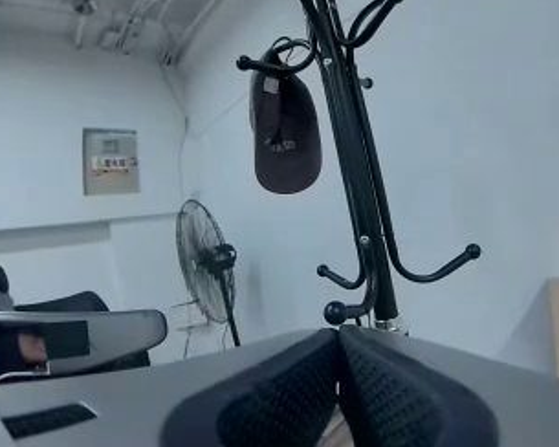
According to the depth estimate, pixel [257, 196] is 1.94 m from the camera.
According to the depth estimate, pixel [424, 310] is 1.15 m from the camera.
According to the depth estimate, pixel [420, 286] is 1.15 m from the camera.
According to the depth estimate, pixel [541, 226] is 0.74 m from the camera.
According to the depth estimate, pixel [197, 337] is 2.58 m from the camera.
